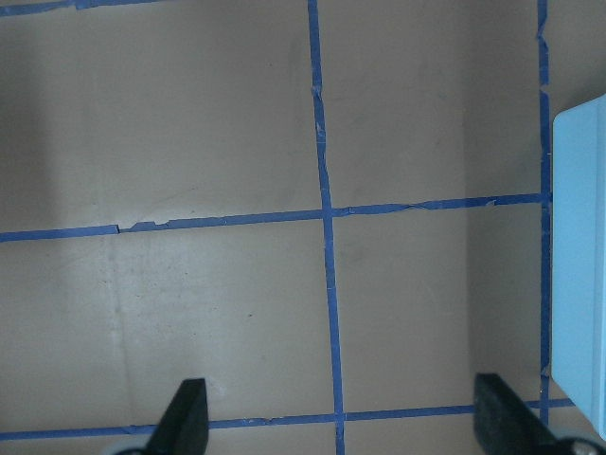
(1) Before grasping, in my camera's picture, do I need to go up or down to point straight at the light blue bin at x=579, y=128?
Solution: Up.
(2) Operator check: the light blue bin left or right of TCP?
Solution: Right.
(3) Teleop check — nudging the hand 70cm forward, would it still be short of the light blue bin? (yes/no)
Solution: No.
